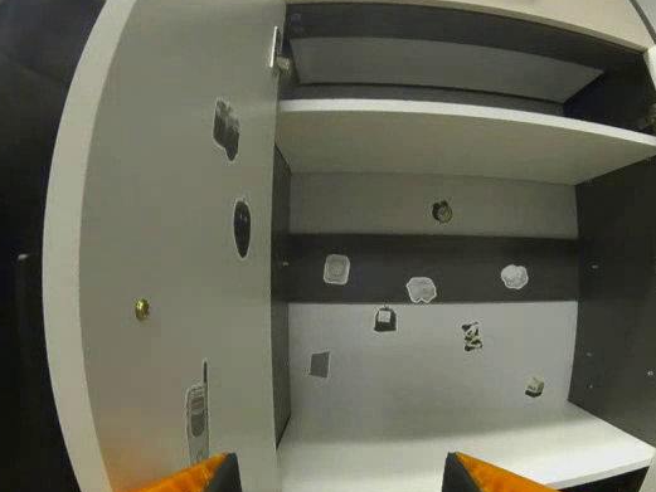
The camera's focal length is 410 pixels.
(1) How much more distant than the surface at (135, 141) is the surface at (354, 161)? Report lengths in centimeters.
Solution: 37.9 cm
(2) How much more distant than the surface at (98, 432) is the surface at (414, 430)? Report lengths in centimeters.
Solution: 38.8 cm
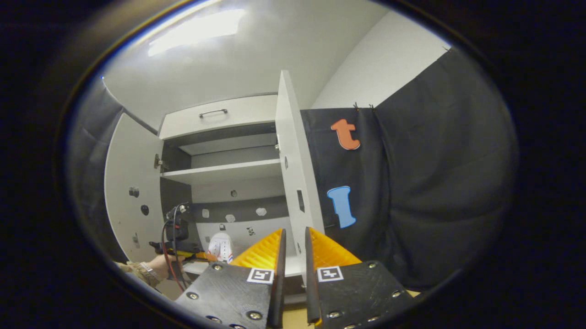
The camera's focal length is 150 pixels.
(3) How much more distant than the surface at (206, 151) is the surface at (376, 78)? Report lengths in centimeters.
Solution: 43.4 cm
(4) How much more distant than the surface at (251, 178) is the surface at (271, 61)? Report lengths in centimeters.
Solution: 69.6 cm
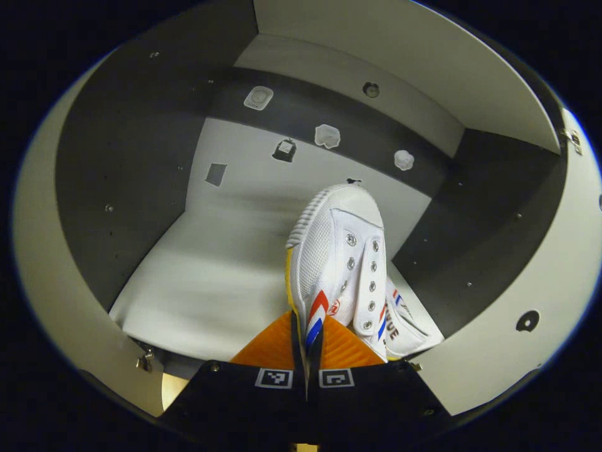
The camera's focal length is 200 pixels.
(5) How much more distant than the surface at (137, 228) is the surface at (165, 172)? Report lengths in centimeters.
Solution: 3.2 cm
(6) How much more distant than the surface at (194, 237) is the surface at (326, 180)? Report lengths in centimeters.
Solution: 3.7 cm
